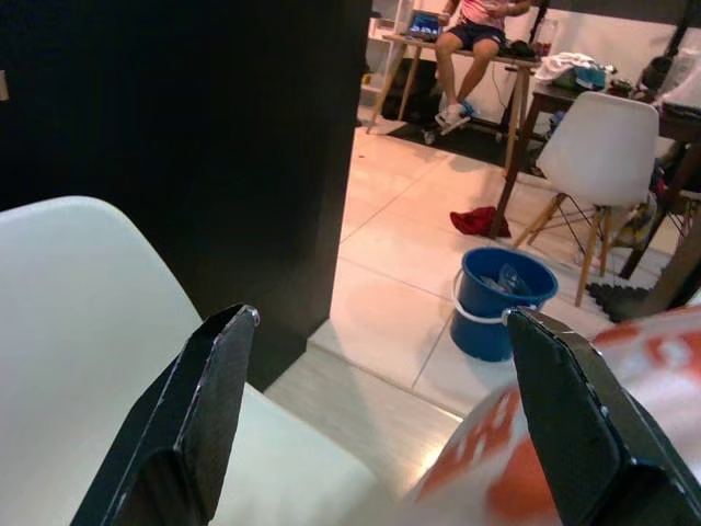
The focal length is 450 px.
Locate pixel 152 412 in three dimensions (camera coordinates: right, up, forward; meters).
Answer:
(-0.032, -0.024, 0.071)

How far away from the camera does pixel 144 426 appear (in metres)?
0.069

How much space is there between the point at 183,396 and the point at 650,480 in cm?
7.2

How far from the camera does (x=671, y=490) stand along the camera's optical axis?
63mm

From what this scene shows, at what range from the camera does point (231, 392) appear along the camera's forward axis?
9.1cm

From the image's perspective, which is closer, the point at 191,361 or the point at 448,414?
the point at 191,361

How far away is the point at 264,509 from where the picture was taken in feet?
1.796

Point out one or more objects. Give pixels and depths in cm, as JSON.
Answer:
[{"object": "blue plastic bucket", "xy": [505, 299], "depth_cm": 122.0}]

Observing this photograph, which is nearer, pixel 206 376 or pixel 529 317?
pixel 206 376

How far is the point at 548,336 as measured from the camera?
0.091m

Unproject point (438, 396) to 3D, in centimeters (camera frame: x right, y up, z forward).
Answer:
(24.2, -37.2, 122.3)

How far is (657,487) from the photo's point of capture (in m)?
0.064

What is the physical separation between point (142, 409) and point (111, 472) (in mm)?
11

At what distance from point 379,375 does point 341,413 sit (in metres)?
0.177

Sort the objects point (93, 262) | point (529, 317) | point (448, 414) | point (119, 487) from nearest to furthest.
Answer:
point (119, 487)
point (529, 317)
point (93, 262)
point (448, 414)

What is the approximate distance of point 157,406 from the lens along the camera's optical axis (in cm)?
7.2

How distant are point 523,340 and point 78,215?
0.523 meters

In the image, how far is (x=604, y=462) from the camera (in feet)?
0.227
